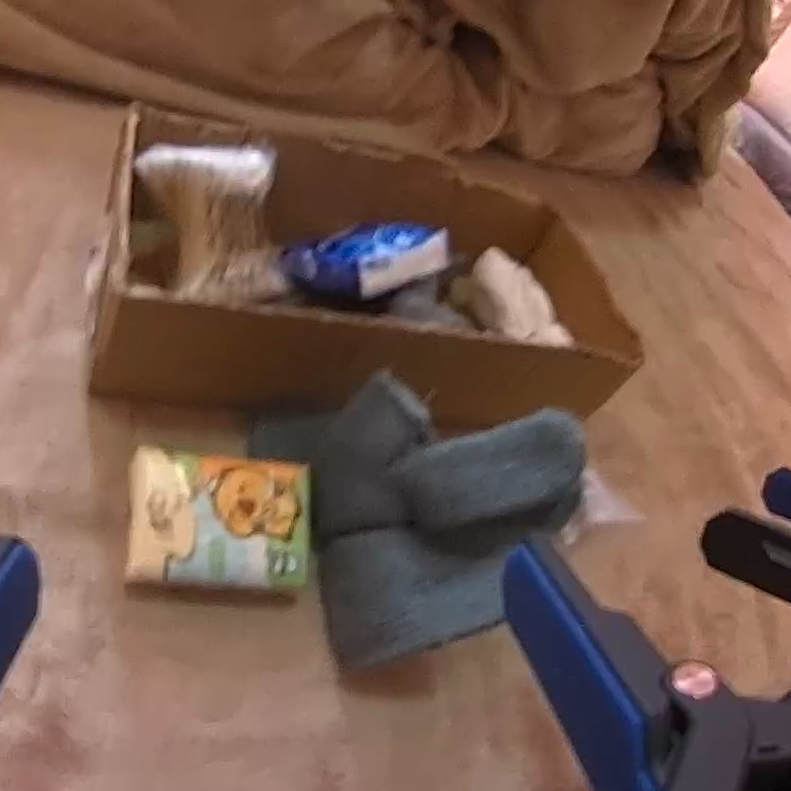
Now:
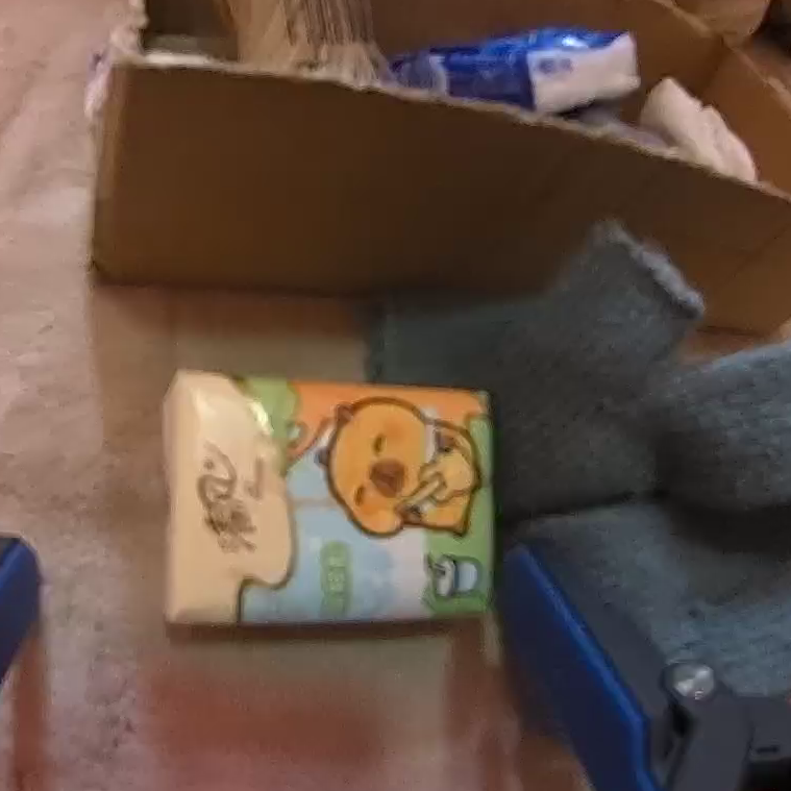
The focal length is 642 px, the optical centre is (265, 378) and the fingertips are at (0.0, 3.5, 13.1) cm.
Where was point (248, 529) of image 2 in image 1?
[171, 528]
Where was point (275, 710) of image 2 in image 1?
[186, 635]
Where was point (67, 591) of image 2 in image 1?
[70, 565]
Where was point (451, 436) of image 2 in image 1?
[283, 486]
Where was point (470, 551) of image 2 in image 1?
[293, 549]
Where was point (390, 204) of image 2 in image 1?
[257, 361]
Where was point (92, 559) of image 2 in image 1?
[86, 548]
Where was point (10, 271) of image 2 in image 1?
[38, 383]
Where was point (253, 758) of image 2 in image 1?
[173, 664]
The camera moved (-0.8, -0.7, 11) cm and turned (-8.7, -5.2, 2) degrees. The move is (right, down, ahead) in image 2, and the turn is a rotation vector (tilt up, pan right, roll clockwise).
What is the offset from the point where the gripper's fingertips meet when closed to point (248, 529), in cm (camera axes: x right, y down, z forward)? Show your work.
Match in image 1: (171, 528)
Lens distortion: small
With the camera's turn undone = (171, 528) rotated by (8.7, 5.2, -2) degrees = (235, 429)
Parallax in y = 429 − 529 = -100 px
Pixels from centre = 429 − 378 = 51 px
Depth = (focal length × move down − pixels from centre × move ahead) ÷ parallax = (642 × (-0.7) − 51 × 11) ÷ (-100) = (-449.4 − 561) ÷ (-100) = -1010.4 ÷ (-100) = 10.1 cm
Right of the camera = (x − centre x) × depth ÷ focal length = (248 − 265) × 10.1 ÷ 642 = -0.3 cm
Down from the camera = (y − centre y) × depth ÷ focal length = (529 − 378) × 10.1 ÷ 642 = 2.4 cm
From the fingertips = (right, down, depth) − fingertips = (-0.3, 2.4, 10.1) − (0.0, 3.5, 13.1) = (-0.3, -1.1, -3.0) cm
Between the fingers? maybe
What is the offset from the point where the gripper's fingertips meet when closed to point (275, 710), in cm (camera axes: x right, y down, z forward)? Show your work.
Match in image 1: (186, 635)
Lens distortion: large, but it has little effect on this depth
With the camera's turn undone = (186, 635) rotated by (8.7, 5.2, -2) degrees = (254, 528)
Parallax in y = 528 − 710 = -182 px
Pixels from centre = 528 − 378 = 150 px
Depth = (focal length × move down − pixels from centre × move ahead) ÷ parallax = (642 × (-0.7) − 150 × 11) ÷ (-182) = (-449.4 − 1650) ÷ (-182) = -2099.4 ÷ (-182) = 11.5 cm
Right of the camera ≈ 0.2 cm
Down from the camera ≈ 6.6 cm
From the fingertips = (right, down, depth) − fingertips = (0.2, 6.6, 11.5) − (0.0, 3.5, 13.1) = (0.2, 3.1, -1.6) cm
Between the fingers? no
